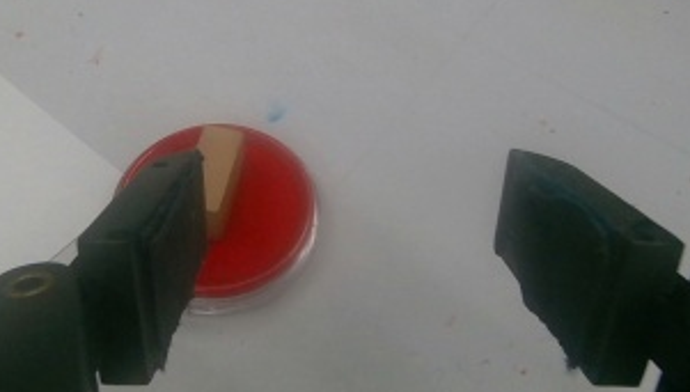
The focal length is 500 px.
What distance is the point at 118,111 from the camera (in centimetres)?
22.3

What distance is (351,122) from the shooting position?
24.1 centimetres

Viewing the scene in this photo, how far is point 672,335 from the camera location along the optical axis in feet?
0.238

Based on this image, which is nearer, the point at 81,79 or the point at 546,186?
the point at 546,186

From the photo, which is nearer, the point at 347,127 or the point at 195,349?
the point at 195,349

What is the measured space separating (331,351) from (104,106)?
5.92 inches

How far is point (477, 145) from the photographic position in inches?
9.70

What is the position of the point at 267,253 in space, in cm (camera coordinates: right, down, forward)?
(-2.9, 2.1, 18.3)

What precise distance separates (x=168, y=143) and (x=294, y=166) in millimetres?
53

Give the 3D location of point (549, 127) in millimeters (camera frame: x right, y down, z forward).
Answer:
(104, -36, 261)

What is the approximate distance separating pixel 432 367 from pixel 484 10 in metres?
0.218

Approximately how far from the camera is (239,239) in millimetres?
184

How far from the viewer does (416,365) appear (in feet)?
0.610

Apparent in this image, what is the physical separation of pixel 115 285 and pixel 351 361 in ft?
0.420

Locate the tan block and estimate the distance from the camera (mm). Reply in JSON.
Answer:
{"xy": [223, 175], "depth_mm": 177}

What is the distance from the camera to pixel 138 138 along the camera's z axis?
0.712 feet

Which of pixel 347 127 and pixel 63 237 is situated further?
pixel 347 127

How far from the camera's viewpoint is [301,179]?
201 mm
